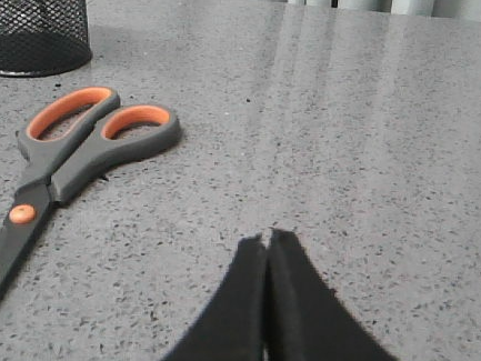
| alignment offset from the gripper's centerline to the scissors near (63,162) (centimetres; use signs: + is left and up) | 9.8, -3.8 |
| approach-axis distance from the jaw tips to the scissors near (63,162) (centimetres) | 14.5 |
